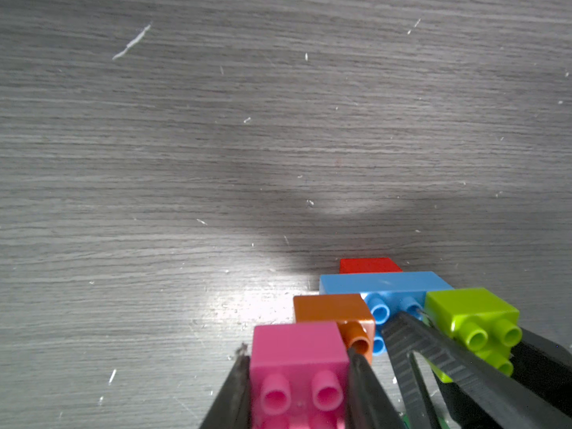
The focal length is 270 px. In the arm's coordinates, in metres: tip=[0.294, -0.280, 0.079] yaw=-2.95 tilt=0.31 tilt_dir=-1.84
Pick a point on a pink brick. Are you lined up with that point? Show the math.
Pink brick: pixel (300, 388)
Where the gripper would land: (296, 371)
Offset right in the picture ≈ -0.001 m
Offset up in the picture ≈ 0.009 m (as if seen from straight overhead; perspective puts the point's pixel below the landing spot)
Picture right, in the arm's axes = (cos(yaw), sin(yaw)) = (cos(-2.95), sin(-2.95)) = (-0.982, -0.190)
Picture up, in the arm's axes = (-sin(yaw), cos(yaw)) = (0.190, -0.982)
Move = offset right × picture right + offset up × picture up = -0.001 × (-0.982, -0.190) + 0.009 × (0.190, -0.982) = (0.003, -0.009) m
New position = tip + move = (0.294, -0.280) + (0.003, -0.009) = (0.297, -0.289) m
Length of the move = √(0.003² + (-0.009)²) = 0.009 m
Lined up (within 0.02 m)? 0.009 < 0.02, so yes
